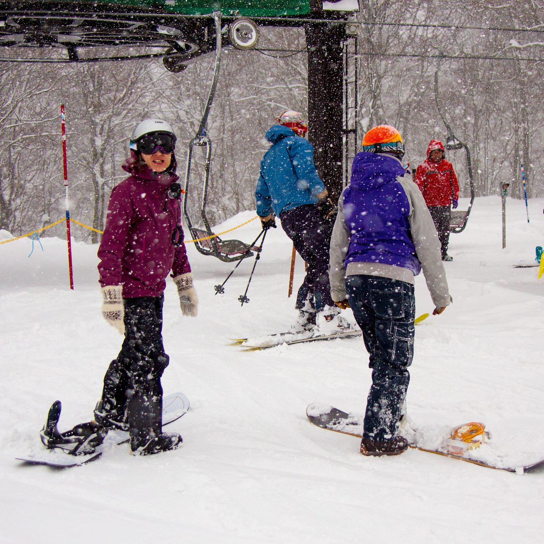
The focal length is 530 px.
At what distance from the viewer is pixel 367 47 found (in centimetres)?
1997

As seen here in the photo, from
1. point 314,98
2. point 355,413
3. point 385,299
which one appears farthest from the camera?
point 314,98

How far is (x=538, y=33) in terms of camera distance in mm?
21672

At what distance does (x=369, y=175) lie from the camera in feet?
9.53

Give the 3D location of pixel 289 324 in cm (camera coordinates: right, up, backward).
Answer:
(20, -60, -602)

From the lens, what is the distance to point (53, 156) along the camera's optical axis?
2838 centimetres

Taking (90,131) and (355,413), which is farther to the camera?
(90,131)

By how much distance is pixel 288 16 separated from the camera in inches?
305

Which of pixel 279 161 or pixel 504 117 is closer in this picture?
pixel 279 161

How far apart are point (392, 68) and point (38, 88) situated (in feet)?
48.9

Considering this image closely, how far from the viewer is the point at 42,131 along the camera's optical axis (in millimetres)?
21734

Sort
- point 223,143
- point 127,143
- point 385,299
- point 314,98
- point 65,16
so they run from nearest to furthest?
point 385,299, point 65,16, point 314,98, point 127,143, point 223,143

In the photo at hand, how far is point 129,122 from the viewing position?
23.1 meters

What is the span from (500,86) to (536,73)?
4.16 meters

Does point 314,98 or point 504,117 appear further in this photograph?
point 504,117

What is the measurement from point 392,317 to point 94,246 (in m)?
13.1

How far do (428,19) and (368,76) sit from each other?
4994 mm

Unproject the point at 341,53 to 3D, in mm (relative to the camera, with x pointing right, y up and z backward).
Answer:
(1000, 3156, -7645)

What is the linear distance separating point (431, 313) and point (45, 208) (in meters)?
30.3

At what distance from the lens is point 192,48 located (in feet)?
25.8

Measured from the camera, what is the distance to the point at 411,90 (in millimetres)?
26156

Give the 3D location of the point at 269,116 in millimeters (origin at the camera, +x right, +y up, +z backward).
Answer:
(-116, 8165, -27859)

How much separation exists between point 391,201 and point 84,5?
18.3 ft
